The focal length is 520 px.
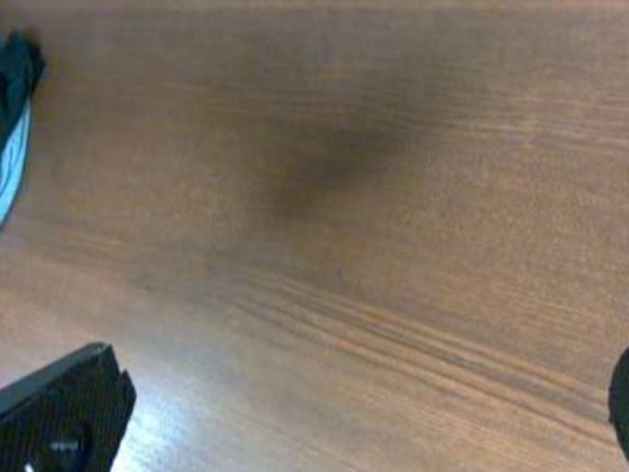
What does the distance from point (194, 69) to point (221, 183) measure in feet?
0.429

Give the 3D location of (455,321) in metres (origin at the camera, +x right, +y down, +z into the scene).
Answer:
(0.093, 0.056, 0.331)

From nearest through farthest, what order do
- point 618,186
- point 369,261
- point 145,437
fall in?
point 618,186, point 369,261, point 145,437

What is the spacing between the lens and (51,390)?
79mm

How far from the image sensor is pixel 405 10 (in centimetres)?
40.7

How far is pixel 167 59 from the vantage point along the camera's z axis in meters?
0.532

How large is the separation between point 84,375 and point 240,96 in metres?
0.412

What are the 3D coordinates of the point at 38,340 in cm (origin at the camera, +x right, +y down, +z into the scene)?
(-26.2, 10.1, 52.5)

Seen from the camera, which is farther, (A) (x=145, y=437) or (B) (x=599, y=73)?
(A) (x=145, y=437)

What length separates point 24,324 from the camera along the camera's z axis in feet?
1.772

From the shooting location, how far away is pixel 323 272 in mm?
388

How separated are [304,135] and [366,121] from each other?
0.055 metres

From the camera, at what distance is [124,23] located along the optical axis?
0.581m

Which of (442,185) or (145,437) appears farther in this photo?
(145,437)

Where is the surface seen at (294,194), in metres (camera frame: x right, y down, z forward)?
(-0.014, -0.033, 0.417)

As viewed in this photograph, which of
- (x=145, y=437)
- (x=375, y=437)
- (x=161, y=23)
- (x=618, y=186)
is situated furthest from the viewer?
(x=161, y=23)

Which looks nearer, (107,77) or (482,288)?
(482,288)

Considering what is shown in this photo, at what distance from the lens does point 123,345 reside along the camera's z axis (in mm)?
469

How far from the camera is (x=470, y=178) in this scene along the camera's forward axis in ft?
1.142

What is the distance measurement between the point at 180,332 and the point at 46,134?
30.8 centimetres

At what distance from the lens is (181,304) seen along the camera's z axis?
0.448 m

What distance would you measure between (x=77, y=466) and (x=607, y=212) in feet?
1.014

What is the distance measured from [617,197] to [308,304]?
0.729 feet
